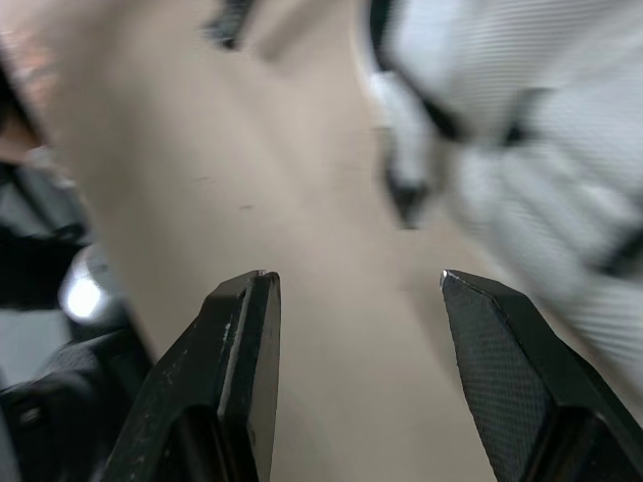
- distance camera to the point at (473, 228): 11.5 cm.
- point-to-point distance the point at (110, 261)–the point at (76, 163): 6.5 cm.
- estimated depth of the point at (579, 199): 9.9 cm.
